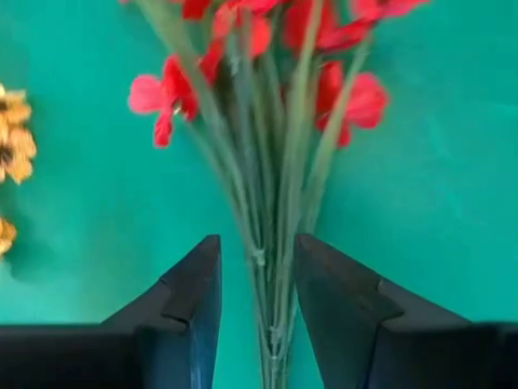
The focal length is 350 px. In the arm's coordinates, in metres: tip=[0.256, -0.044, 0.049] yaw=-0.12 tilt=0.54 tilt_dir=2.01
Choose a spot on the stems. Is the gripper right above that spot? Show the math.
Stems: at (280, 271)
Going straight down, the gripper lands at: (273, 244)
Error right in the image ~ 0.002 m
Error up in the image ~ -0.011 m
Image right, in the arm's axes = (cos(yaw), sin(yaw)) = (cos(-0.12), sin(-0.12)) = (0.993, -0.120)
Image up, in the arm's axes = (-sin(yaw), cos(yaw)) = (0.120, 0.993)
Move = error right * image right + error up * image up = 0.002 * (0.993, -0.120) + (-0.011) * (0.120, 0.993) = (0.001, -0.011) m
Goal = tip + move = (0.256, -0.044) + (0.001, -0.011) = (0.257, -0.055) m
Length of the move = sqrt(0.001**2 + (-0.011)**2) = 0.011 m
Lined up (within 0.02 m)? 0.011 < 0.02, so yes
